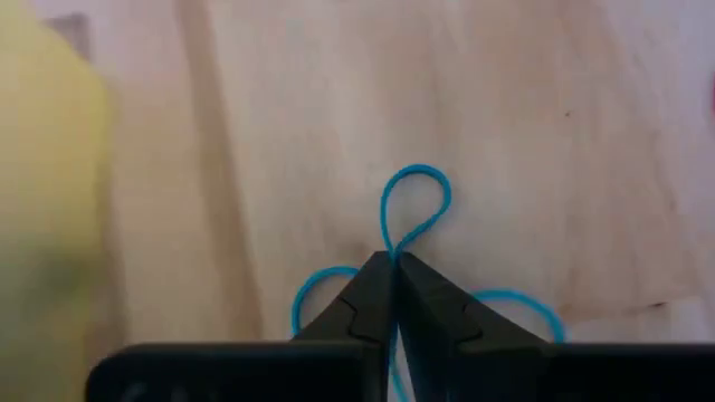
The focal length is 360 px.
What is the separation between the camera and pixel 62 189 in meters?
0.10

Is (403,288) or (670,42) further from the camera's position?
(670,42)

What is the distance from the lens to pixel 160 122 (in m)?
0.12

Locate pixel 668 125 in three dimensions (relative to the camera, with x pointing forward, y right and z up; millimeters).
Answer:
(115, 99, 25)

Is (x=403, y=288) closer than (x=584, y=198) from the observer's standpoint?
Yes

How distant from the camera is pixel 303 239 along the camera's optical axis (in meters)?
0.12

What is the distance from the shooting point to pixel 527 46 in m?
0.12

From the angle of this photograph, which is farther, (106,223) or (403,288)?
(106,223)

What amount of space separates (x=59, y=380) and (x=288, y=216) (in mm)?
79

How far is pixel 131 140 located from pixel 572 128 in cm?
14.7

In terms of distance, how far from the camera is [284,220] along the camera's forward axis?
0.381 ft

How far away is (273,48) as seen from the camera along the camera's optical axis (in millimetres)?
125

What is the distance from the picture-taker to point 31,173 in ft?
0.31

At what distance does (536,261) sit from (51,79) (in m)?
0.15

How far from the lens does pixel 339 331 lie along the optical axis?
6.1cm

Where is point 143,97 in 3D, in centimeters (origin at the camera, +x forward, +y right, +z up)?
(12.5, -7.5, 3.7)

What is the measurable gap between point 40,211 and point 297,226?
7.0 cm
